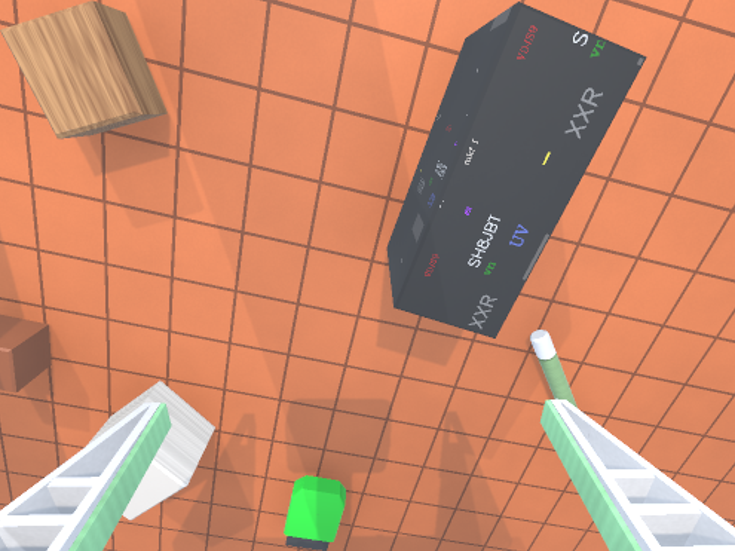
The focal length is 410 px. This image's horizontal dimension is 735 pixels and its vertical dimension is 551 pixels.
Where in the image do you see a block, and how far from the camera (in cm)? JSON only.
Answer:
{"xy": [85, 70], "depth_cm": 11.9}

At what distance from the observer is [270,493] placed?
8.33 inches

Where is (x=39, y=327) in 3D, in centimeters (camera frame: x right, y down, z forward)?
(-13.5, 2.2, 16.9)

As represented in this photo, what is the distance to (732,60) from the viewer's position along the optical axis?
5.23 inches

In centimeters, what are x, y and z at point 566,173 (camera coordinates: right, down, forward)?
(4.7, -2.4, 9.6)

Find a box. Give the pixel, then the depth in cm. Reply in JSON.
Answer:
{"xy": [502, 164], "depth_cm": 9.5}

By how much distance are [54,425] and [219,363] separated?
9.1 centimetres

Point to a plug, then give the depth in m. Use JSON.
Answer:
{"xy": [314, 513], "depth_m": 0.200}

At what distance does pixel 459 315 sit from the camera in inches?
4.36

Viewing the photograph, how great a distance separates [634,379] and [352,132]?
164mm

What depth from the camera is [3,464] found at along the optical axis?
20.4 cm

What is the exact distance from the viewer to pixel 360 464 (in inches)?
7.99

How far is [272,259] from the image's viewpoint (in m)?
0.16

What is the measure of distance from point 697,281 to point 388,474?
164 mm

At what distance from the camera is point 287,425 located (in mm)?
194

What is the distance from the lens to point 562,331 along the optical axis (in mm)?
173
